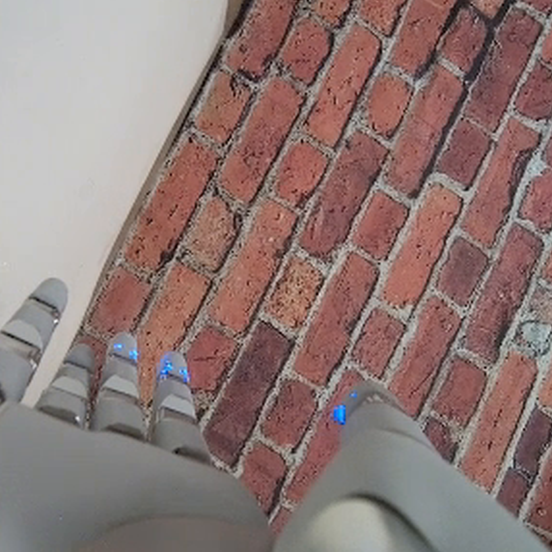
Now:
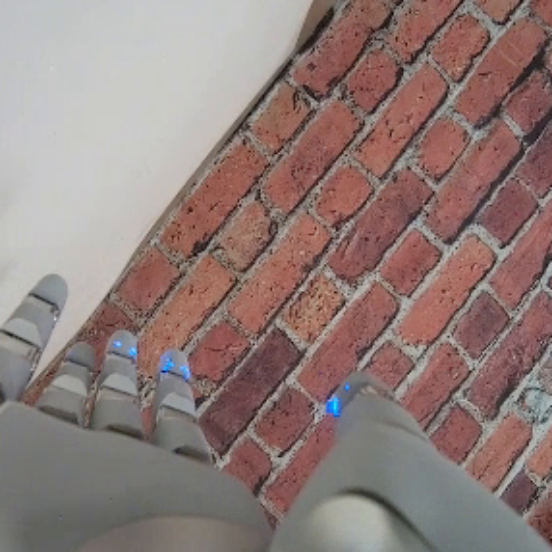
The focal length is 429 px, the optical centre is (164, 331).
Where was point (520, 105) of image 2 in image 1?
[453, 45]
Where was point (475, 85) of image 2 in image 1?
[407, 36]
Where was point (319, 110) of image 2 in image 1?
[259, 92]
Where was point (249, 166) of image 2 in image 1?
[201, 163]
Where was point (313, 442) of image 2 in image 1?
[323, 428]
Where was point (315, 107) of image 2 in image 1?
[255, 89]
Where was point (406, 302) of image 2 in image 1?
[384, 265]
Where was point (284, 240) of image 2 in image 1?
[251, 230]
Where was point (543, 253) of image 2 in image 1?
[507, 186]
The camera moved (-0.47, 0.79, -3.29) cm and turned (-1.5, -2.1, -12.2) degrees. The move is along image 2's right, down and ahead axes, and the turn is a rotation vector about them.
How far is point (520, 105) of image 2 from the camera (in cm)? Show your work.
In image 1: (453, 45)
Lens distortion: small, but non-square pixels can throw off triangulation
Estimated depth ≈ 64.6 cm
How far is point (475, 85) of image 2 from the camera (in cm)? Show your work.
In image 1: (407, 36)
Lens distortion: small, but non-square pixels can throw off triangulation
Estimated depth ≈ 64.5 cm
